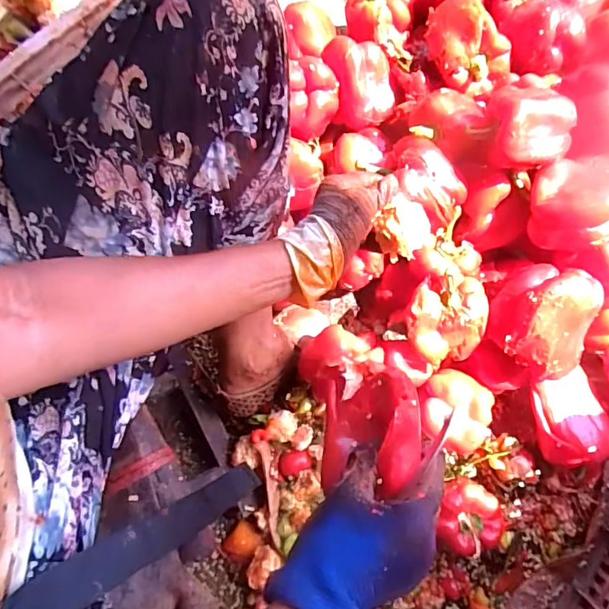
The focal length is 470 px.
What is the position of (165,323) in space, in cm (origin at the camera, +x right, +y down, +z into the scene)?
(-9.6, 1.3, 36.6)

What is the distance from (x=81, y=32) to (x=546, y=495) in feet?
2.40

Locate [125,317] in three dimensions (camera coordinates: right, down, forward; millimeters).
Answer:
(-117, 8, 350)

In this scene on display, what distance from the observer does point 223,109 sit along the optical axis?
35.0 centimetres

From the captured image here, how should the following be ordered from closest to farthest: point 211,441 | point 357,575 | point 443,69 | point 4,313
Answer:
point 357,575, point 4,313, point 443,69, point 211,441

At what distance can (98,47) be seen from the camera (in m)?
0.35

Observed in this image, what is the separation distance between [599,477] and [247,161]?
0.56m

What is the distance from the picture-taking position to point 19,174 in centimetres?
35.0

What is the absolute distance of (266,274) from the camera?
0.39 m

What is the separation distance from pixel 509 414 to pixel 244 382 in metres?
0.35

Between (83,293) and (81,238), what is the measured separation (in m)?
0.04

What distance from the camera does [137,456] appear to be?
45.6 centimetres

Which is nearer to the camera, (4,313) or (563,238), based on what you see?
(4,313)

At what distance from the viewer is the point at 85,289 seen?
1.127 ft

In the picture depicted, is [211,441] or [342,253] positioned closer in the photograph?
[342,253]

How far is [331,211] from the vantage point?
1.311 ft

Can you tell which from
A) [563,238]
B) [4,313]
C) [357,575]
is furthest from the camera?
[563,238]

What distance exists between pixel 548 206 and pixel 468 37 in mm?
233

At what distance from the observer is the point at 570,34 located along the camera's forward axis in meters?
0.55

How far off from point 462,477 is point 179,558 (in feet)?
1.09

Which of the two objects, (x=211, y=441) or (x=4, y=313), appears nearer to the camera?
(x=4, y=313)

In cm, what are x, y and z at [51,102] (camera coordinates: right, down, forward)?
(-16.5, -13.7, 35.0)

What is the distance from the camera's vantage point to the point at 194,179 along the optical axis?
36.7 centimetres
